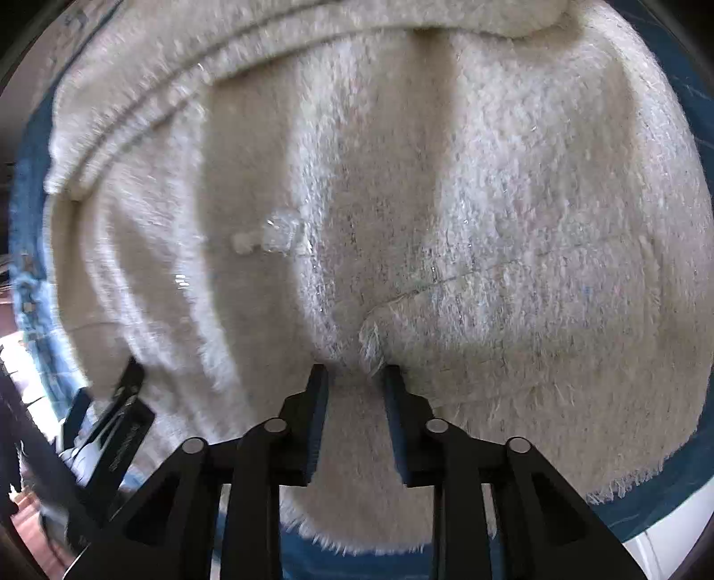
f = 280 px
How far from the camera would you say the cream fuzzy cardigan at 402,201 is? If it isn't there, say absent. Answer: 9.2 centimeters
